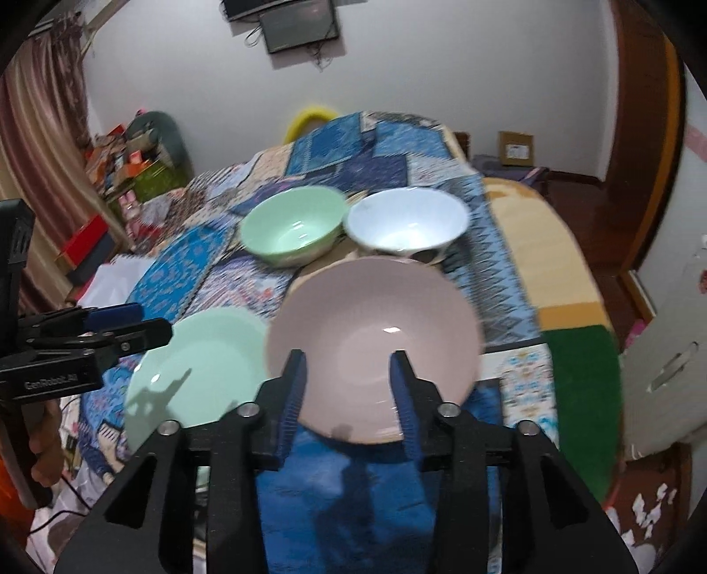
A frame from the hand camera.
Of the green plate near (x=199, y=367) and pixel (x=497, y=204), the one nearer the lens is the green plate near (x=199, y=367).
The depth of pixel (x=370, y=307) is 25.5 cm.
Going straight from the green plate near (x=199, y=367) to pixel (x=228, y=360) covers 3.9 cm.
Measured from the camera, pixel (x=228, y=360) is 24.6 cm away.
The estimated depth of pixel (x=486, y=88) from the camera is 108.6 cm.
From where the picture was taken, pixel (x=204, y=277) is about 38.6 cm away.
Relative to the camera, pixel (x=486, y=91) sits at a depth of 109.8 cm.
